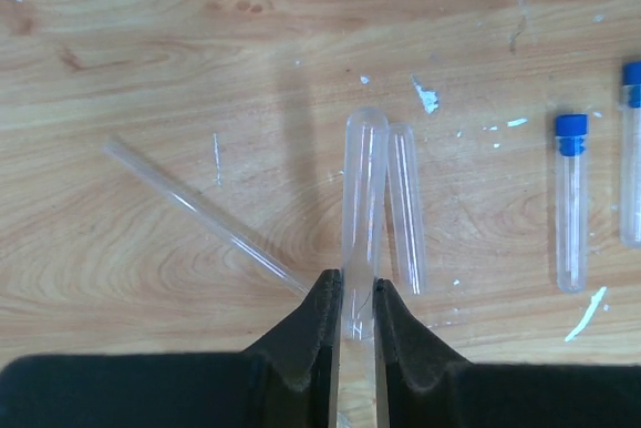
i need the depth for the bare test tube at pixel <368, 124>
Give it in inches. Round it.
7 in
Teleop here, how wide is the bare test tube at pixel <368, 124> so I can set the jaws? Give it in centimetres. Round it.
2 cm
